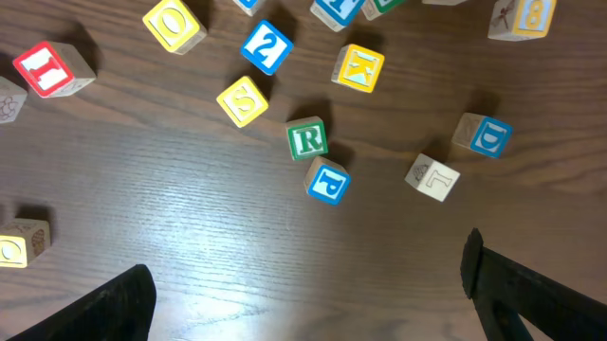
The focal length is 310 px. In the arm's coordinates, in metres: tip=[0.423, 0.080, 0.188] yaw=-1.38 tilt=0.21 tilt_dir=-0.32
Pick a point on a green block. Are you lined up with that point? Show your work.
Green block: pixel (306, 135)
Spot straight below the gripper: (279, 155)
Error right in the picture ≈ 0.022 m
Error up in the picture ≈ 0.022 m
Picture right, in the arm's axes = (cos(yaw), sin(yaw)) = (cos(-1.38), sin(-1.38)) = (0.190, -0.982)
Picture up, in the arm's axes = (-sin(yaw), cos(yaw)) = (0.982, 0.190)
Move = error right × picture right + error up × picture up = 0.022 × (0.190, -0.982) + 0.022 × (0.982, 0.190) = (0.026, -0.017) m
Goal = tip + move = (0.423, 0.080) + (0.026, -0.017) = (0.449, 0.063) m
Length of the move = √(0.026² + (-0.017)²) = 0.031 m
Lined up (within 0.02 m)? 0.031 ≥ 0.02, so no
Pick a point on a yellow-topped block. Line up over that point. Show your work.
Yellow-topped block: pixel (243, 102)
Spot straight below the gripper: (279, 155)
Error right in the picture ≈ -0.028 m
Error up in the picture ≈ 0.048 m
Picture right, in the arm's axes = (cos(yaw), sin(yaw)) = (cos(-1.38), sin(-1.38)) = (0.190, -0.982)
Picture up, in the arm's axes = (-sin(yaw), cos(yaw)) = (0.982, 0.190)
Move = error right × picture right + error up × picture up = -0.028 × (0.190, -0.982) + 0.048 × (0.982, 0.190) = (0.042, 0.037) m
Goal = tip + move = (0.423, 0.080) + (0.042, 0.037) = (0.465, 0.117) m
Length of the move = √(0.042² + 0.037²) = 0.056 m
Lined up to begin with (within 0.02 m)? 0.056 ≥ 0.02, so no
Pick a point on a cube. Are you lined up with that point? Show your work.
Cube: pixel (53, 67)
Spot straight below the gripper: (279, 155)
Error right in the picture ≈ -0.160 m
Error up in the picture ≈ 0.073 m
Picture right, in the arm's axes = (cos(yaw), sin(yaw)) = (cos(-1.38), sin(-1.38)) = (0.190, -0.982)
Picture up, in the arm's axes = (-sin(yaw), cos(yaw)) = (0.982, 0.190)
Move = error right × picture right + error up × picture up = -0.160 × (0.190, -0.982) + 0.073 × (0.982, 0.190) = (0.041, 0.171) m
Goal = tip + move = (0.423, 0.080) + (0.041, 0.171) = (0.464, 0.251) m
Length of the move = √(0.041² + 0.171²) = 0.176 m
Lined up (within 0.02 m)? 0.176 ≥ 0.02, so no
